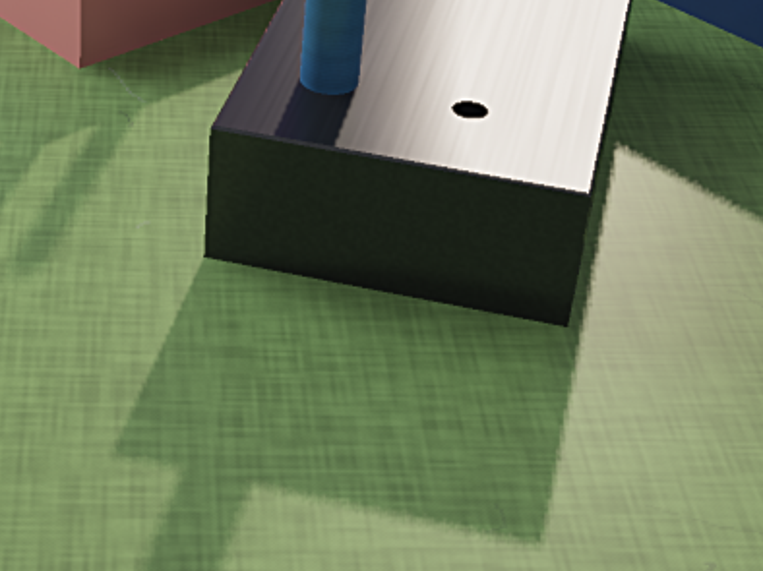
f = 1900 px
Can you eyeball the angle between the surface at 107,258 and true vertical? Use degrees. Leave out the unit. 90
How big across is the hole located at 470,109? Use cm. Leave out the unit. 0.6
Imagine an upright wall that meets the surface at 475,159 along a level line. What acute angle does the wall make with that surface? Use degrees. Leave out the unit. 90
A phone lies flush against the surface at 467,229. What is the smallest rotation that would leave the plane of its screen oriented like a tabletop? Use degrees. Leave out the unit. 90
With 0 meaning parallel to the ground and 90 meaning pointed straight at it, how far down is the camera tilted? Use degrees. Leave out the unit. 35
